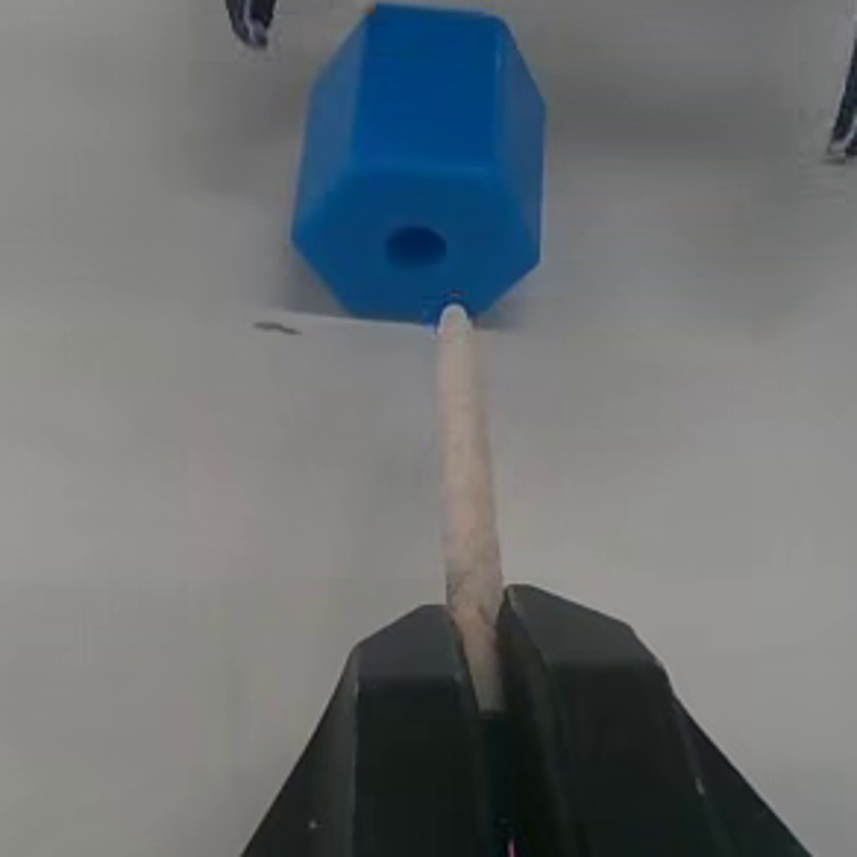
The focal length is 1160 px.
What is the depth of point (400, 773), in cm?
6.9
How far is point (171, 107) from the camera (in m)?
0.178
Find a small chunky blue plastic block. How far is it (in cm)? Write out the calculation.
Position in the image: (424, 133)
Endpoints: (410, 317), (434, 9)
Size in the image = sqrt((434 - 410)^2 + (317 - 9)^2) = 309 px
Physical size: about 4.0 cm
Distance from the camera = focal length * physical size / size in the image = 1160 * 4.0 / 309 = 15.0 cm
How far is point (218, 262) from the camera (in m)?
0.163
